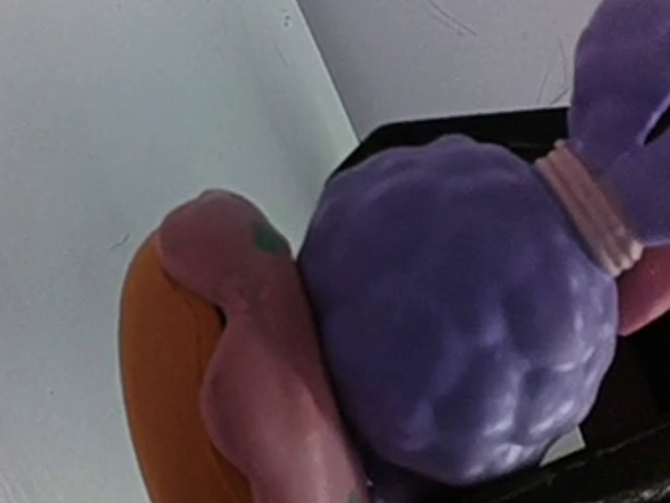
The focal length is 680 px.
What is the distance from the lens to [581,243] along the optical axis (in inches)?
3.00

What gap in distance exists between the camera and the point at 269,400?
6.9cm

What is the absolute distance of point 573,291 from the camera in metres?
0.07

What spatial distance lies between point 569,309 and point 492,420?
1.5 centimetres

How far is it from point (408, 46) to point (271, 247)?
646 mm

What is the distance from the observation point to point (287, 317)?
74 millimetres

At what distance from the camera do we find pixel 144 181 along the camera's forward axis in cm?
37.3

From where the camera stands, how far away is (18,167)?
0.960 ft

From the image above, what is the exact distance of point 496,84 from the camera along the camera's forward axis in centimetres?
66.6

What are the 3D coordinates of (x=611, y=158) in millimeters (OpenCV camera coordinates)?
(35, -12, 80)

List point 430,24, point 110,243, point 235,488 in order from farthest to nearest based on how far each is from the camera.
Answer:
point 430,24 > point 110,243 > point 235,488

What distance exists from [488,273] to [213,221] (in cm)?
3.1

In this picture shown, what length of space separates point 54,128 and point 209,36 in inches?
7.83

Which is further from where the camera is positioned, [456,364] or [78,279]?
[78,279]

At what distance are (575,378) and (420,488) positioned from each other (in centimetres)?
2.3

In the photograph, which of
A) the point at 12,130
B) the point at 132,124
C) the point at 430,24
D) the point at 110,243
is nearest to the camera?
the point at 12,130

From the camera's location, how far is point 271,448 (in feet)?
0.22

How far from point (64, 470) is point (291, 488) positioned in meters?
0.24

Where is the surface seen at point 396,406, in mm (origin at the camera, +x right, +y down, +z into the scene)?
(7, 17, 71)

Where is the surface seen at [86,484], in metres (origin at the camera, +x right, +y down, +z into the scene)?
(-0.108, 0.103, 0.272)

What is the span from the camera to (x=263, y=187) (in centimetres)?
48.8

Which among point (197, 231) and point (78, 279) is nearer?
point (197, 231)

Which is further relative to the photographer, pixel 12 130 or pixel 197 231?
pixel 12 130
